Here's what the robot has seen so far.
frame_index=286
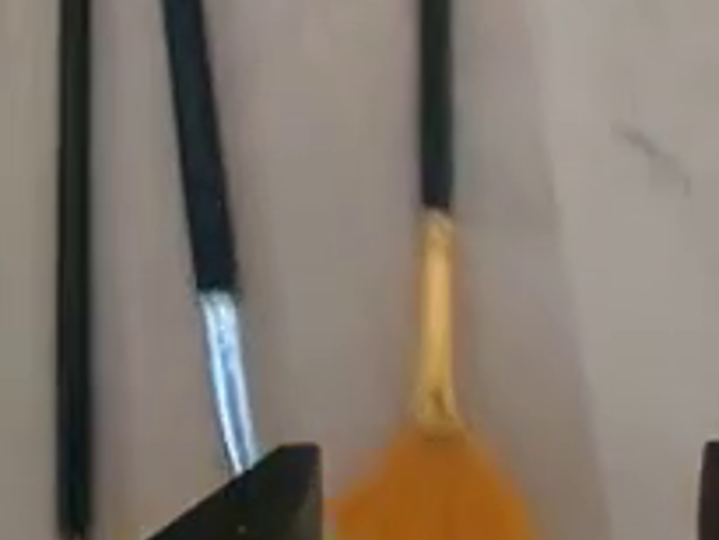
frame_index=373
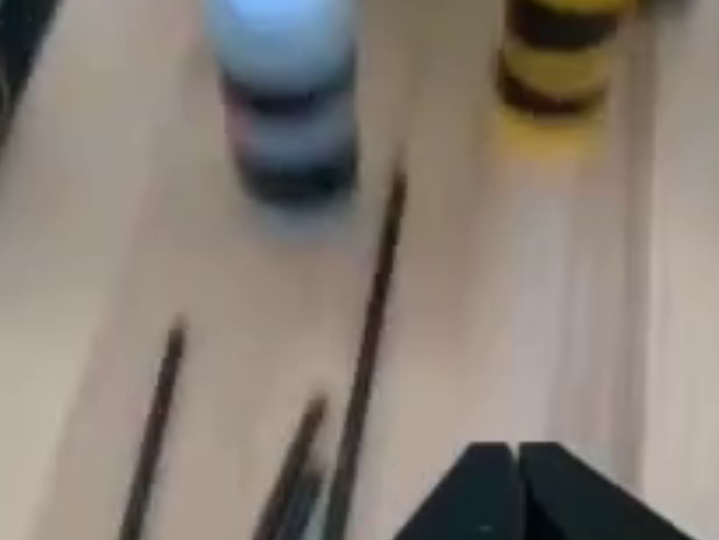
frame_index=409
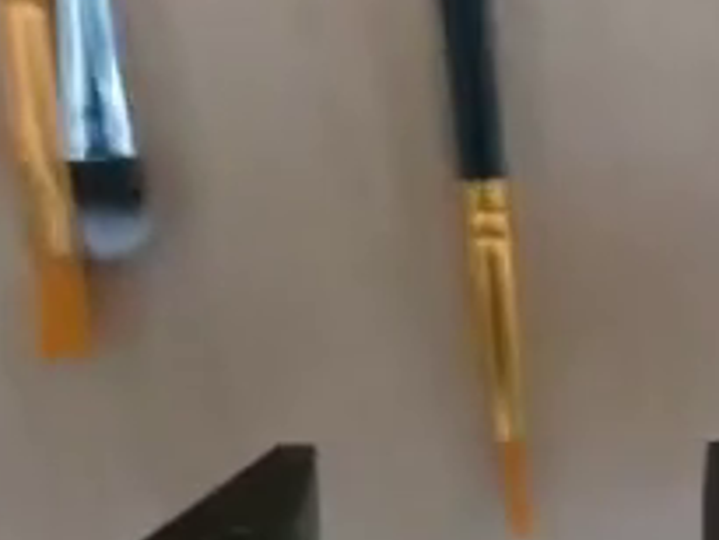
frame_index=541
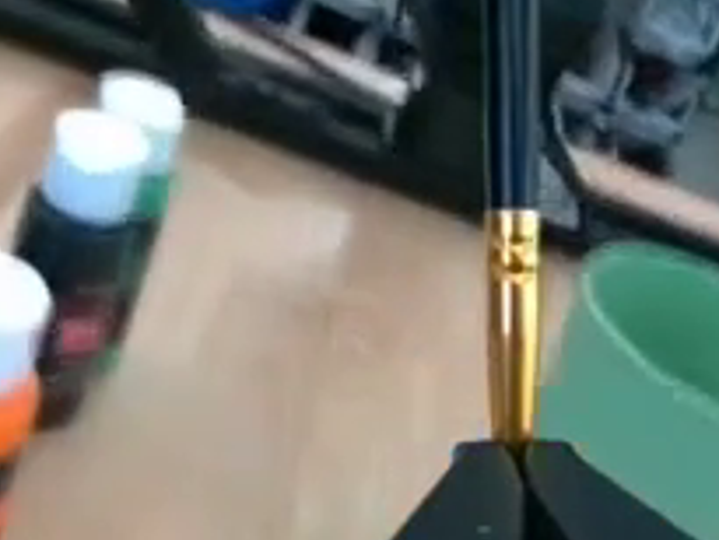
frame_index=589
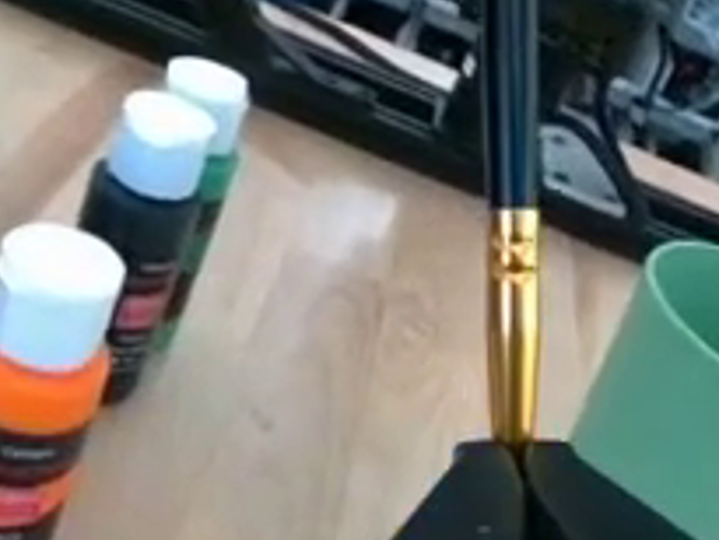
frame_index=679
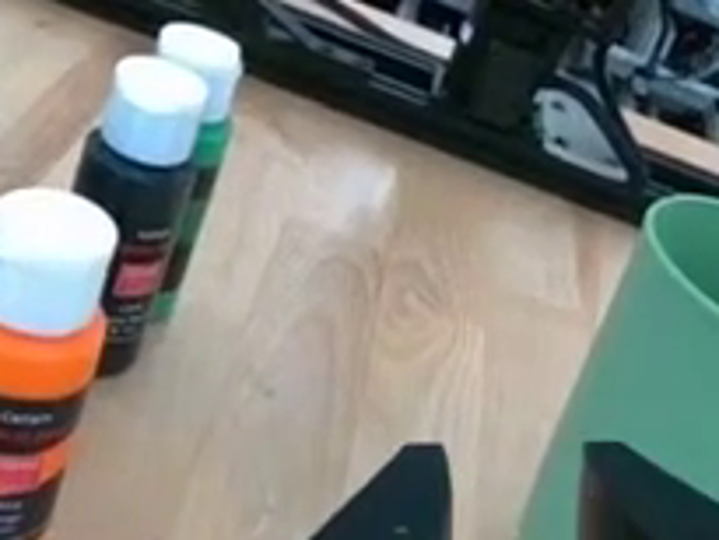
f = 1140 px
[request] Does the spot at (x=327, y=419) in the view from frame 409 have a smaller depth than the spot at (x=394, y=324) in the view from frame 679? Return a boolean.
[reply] True
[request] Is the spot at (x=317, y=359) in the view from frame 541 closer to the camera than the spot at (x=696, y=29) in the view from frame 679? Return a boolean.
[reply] True
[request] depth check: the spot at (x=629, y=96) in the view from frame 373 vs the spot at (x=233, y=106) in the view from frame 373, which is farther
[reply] The spot at (x=629, y=96) in the view from frame 373
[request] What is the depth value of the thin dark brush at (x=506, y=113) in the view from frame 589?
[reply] 10.9 cm
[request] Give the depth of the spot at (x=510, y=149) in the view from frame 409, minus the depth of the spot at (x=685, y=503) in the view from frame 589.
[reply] -17.7 cm
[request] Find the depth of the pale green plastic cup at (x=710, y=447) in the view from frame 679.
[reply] 28.3 cm
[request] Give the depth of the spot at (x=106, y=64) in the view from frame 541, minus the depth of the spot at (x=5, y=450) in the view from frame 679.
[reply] 32.8 cm
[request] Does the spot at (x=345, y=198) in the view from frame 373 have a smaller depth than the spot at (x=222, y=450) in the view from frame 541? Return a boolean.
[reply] True
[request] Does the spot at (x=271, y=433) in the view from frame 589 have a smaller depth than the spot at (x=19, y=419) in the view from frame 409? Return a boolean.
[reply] False
